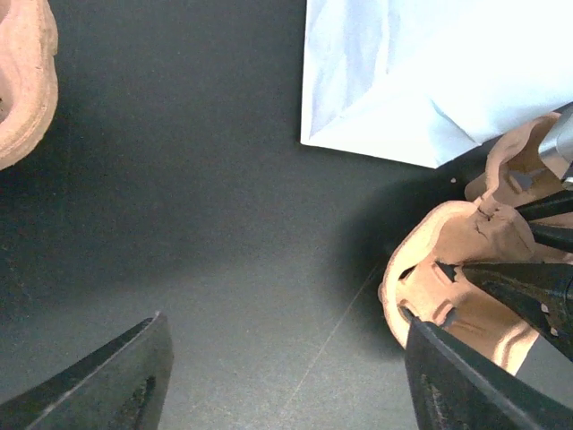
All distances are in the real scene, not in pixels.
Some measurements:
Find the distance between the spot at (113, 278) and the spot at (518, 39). 0.230m.
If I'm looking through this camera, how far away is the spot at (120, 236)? 0.196m.
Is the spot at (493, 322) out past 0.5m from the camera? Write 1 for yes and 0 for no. 0
